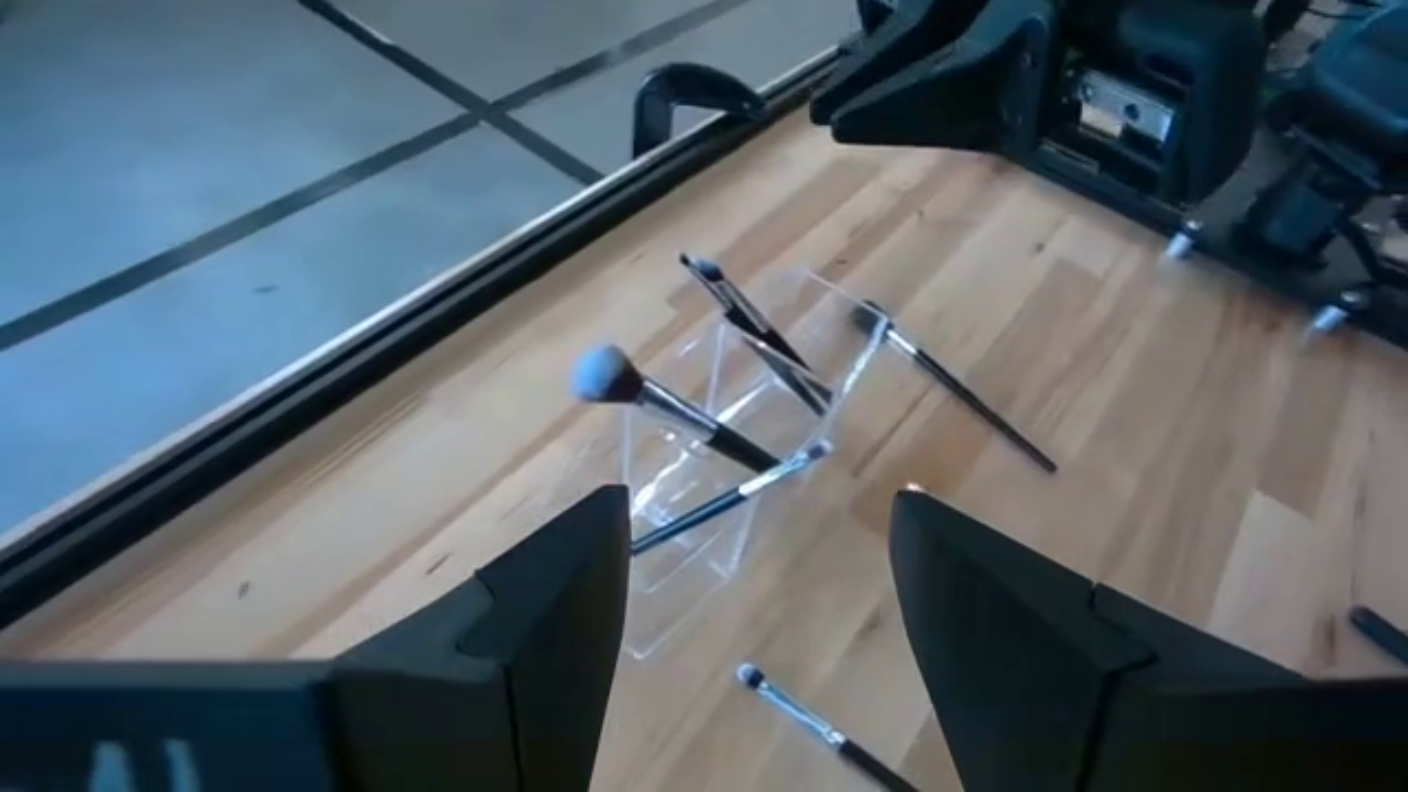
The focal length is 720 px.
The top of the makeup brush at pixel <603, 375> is 0.106 metres above the table.
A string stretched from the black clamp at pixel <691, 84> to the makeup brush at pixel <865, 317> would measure 0.233 metres.
